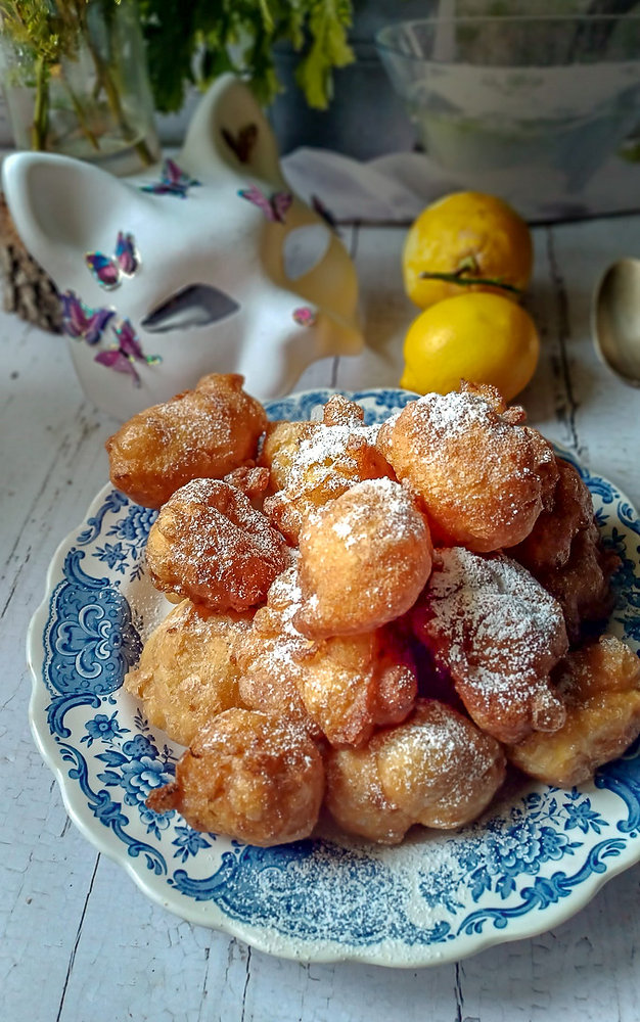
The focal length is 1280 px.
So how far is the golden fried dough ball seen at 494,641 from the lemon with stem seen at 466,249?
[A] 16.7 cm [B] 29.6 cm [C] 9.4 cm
B
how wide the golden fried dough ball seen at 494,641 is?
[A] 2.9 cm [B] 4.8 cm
B
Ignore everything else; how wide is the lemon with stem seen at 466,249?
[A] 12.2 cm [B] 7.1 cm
B
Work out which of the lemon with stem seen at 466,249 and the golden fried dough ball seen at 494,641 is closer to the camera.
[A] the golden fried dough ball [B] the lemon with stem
A
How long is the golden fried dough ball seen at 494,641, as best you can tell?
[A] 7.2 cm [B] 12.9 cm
A
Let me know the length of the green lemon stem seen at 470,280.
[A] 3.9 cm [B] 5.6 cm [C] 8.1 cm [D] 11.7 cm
B
